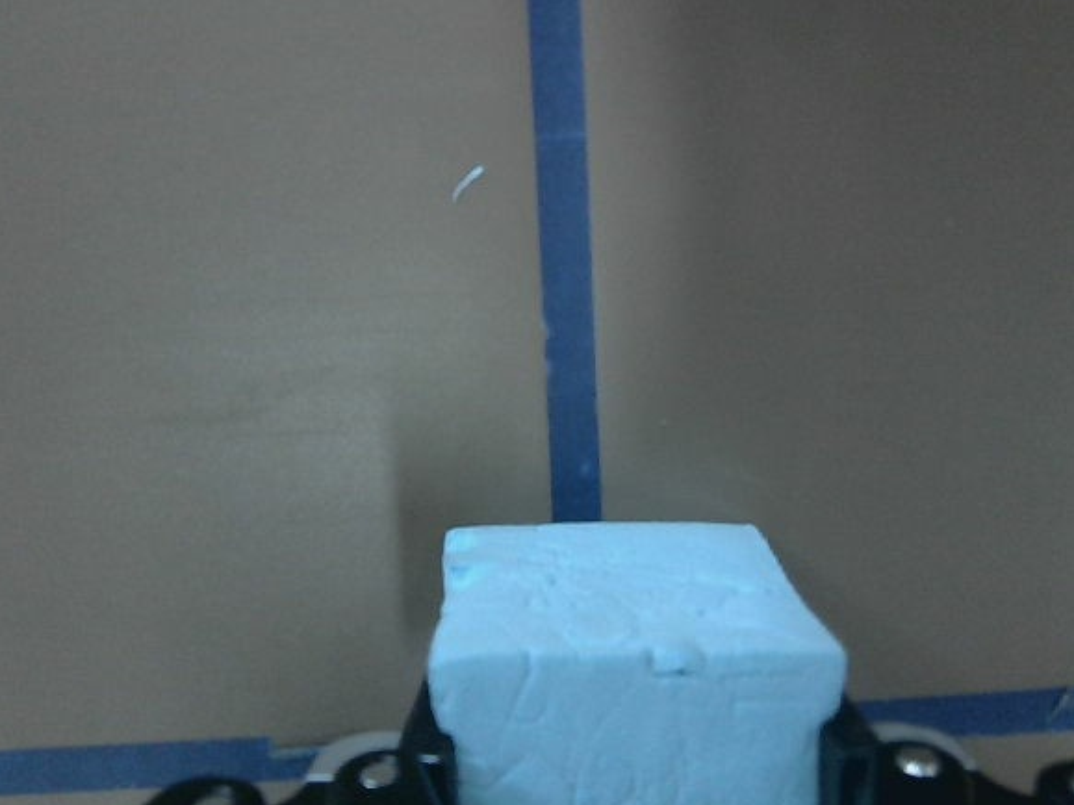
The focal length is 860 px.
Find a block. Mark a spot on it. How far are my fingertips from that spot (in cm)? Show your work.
Where the fingertips would meet: pixel (618, 681), depth: about 16.0 cm
Block: pixel (624, 666), depth: about 11.5 cm
Forward = object depth - fingertip depth = 11.5 - 16.0 = -4.5 cm
Right of the fingertips: about -0.3 cm
Down from the fingertips: about -1.8 cm
Distance = sqrt(forward^2 + right^2 + down^2) = sqrt((-4.5)^2 + (-0.3)^2 + (-1.8)^2) = 4.9 cm
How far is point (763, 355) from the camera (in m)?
0.168
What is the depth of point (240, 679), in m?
0.174
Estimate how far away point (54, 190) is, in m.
0.160
